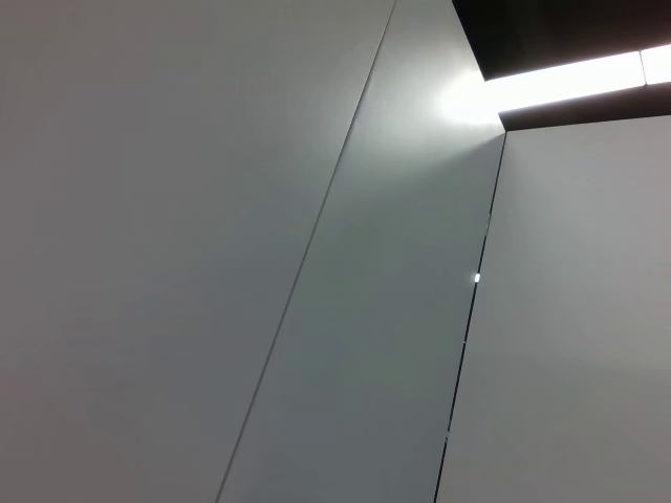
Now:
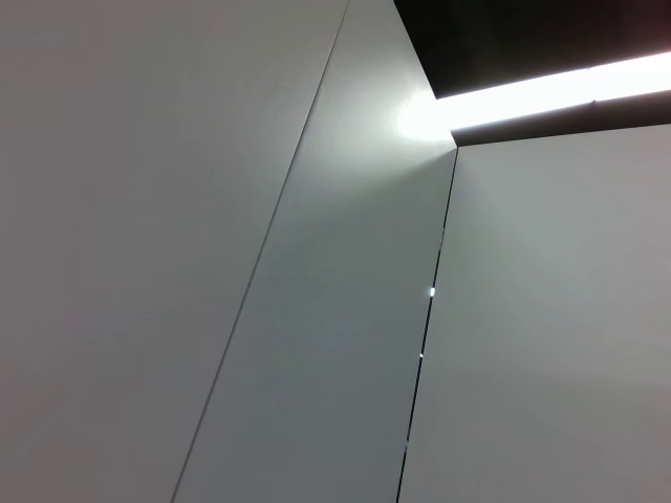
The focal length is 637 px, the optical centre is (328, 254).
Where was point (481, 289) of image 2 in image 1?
[527, 277]
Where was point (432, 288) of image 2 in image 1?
[477, 274]
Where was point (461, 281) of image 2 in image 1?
[507, 268]
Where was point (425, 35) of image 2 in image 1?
[472, 15]
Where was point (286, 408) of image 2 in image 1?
[333, 390]
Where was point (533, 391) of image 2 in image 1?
[578, 381]
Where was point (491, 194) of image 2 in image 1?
[539, 180]
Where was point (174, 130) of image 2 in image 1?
[231, 117]
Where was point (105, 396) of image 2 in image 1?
[165, 375]
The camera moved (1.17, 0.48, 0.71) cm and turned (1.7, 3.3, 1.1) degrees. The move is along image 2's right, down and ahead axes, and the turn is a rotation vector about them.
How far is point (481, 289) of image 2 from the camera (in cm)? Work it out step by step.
Match in image 1: (527, 277)
Lens distortion: small
Corrected for the turn = (527, 277) rotated by (-1.7, -3.3, -1.1) degrees = (488, 292)
Parallax in x = 488 - 481 = 7 px, too small to triangulate
Depth by eye ~ 97.2 cm
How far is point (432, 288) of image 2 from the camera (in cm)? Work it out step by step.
Match in image 1: (477, 274)
Lens distortion: small
Corrected for the turn = (477, 274) rotated by (-1.7, -3.3, -1.1) degrees = (439, 290)
Parallax in x = 439 - 432 = 7 px, too small to triangulate
Depth by eye ~ 101.5 cm
